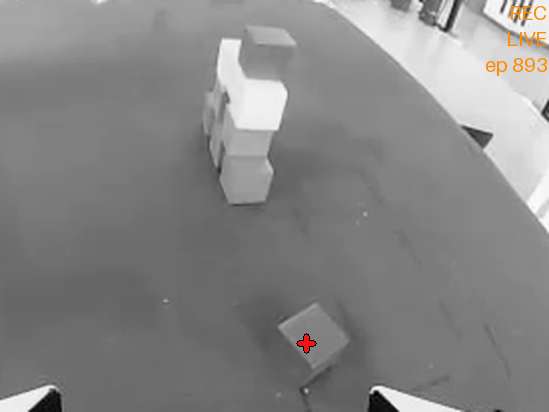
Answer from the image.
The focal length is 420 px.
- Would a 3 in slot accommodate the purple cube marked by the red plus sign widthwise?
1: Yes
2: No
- 1
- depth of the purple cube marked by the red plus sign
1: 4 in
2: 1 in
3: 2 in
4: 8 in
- 4
